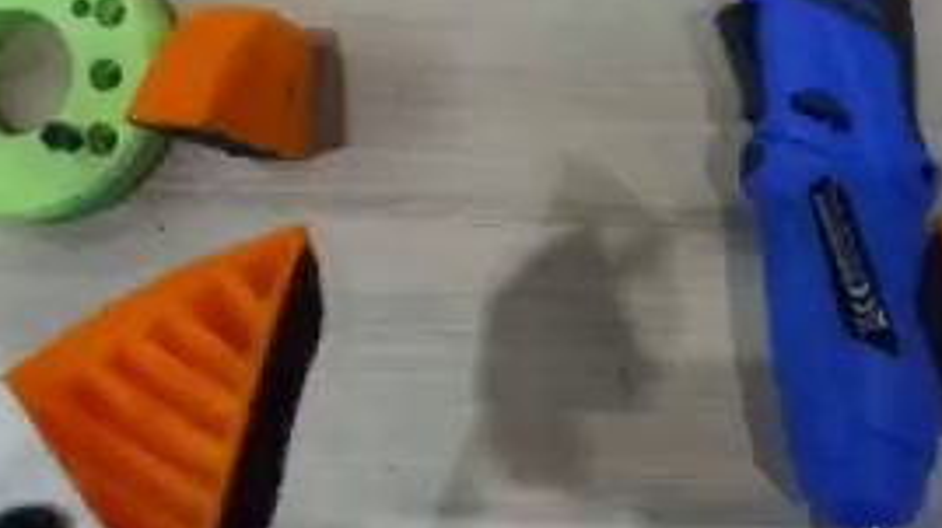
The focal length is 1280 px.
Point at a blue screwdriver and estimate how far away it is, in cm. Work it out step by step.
Position in the image: (838, 166)
Edges: (759, 221), (936, 193)
Size in the image = sqrt((936 - 759)^2 + (221 - 193)^2) = 179 px
True size: about 5.0 cm
Distance = focal length * true size / size in the image = 1280 * 5.0 / 179 = 35.8 cm
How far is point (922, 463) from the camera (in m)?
0.344
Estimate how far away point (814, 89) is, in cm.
35.1
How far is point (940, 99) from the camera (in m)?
0.388
